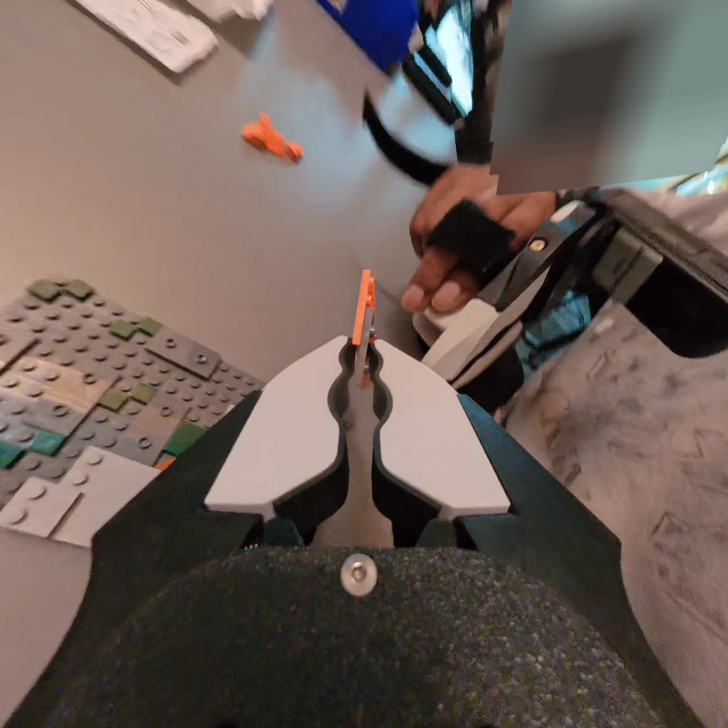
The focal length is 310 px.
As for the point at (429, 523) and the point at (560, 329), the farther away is the point at (560, 329).
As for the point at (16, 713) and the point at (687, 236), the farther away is the point at (687, 236).
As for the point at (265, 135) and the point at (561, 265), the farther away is the point at (265, 135).
